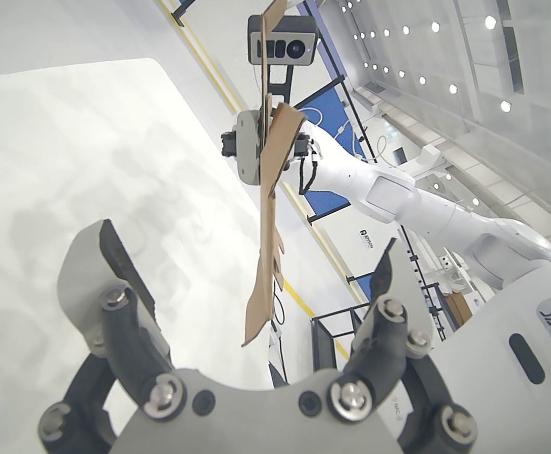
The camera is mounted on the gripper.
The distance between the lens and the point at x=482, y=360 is 0.37 metres.
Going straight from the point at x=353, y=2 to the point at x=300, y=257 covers 6.20 metres.
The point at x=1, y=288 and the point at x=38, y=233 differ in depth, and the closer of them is the point at x=1, y=288.
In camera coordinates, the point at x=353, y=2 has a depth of 5.44 metres.
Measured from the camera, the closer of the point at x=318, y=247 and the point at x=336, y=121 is the point at x=336, y=121.
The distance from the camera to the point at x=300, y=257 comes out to 2.77 metres.
